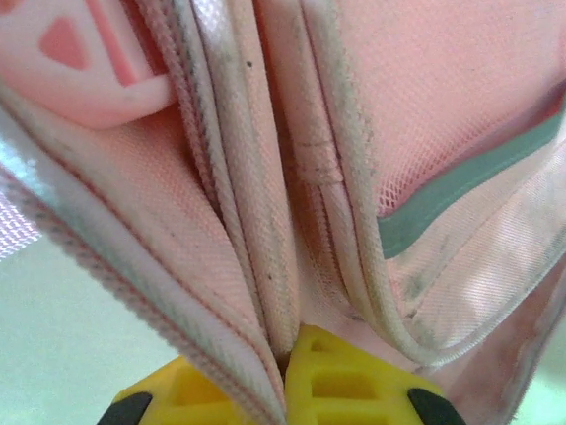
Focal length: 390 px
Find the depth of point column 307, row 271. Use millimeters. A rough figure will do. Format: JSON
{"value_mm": 91}
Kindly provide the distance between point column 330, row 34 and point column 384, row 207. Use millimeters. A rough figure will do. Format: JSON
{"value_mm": 44}
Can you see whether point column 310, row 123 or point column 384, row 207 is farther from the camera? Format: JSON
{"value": "point column 384, row 207"}
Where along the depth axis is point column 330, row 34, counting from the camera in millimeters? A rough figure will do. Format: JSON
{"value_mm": 67}
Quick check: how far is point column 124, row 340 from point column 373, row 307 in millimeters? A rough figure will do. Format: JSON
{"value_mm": 77}
